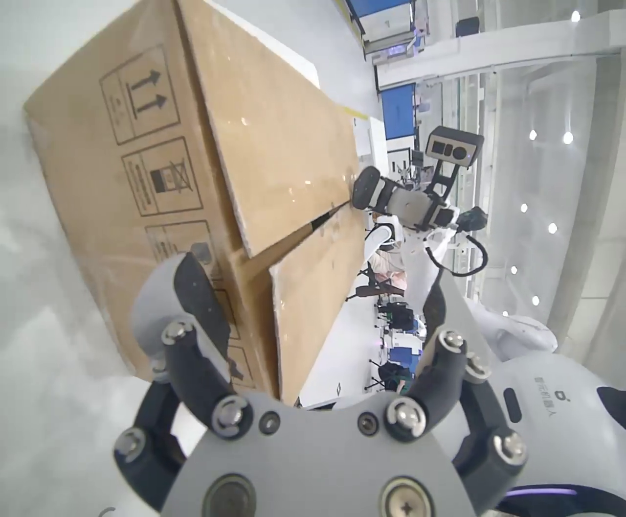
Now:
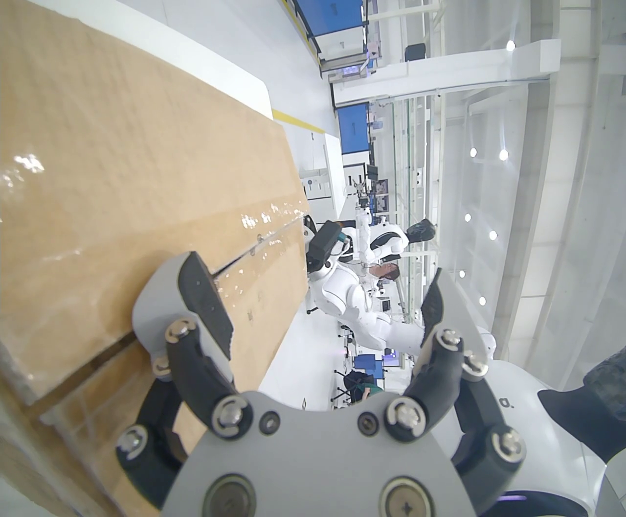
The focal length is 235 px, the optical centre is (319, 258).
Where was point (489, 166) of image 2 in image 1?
[550, 151]
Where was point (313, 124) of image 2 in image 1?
[356, 109]
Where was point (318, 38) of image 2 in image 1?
[362, 19]
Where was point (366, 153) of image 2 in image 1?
[410, 138]
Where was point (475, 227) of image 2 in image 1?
[532, 218]
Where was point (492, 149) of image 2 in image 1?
[554, 131]
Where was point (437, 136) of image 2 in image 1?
[492, 118]
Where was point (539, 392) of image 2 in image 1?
[598, 389]
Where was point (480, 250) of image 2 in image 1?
[537, 245]
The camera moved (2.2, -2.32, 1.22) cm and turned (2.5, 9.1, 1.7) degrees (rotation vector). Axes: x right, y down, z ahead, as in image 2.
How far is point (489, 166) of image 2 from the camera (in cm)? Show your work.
In image 1: (550, 151)
Lens distortion: too large to triangulate
Estimated depth ~ 699.8 cm
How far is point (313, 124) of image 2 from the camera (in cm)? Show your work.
In image 1: (356, 109)
Lens distortion: small
With the camera's turn undone = (356, 109) rotated by (-2.5, -9.1, -1.7) degrees = (314, 124)
Shift in x = 314 - 313 = 1 px, too small to triangulate
Estimated depth ~ 418.2 cm
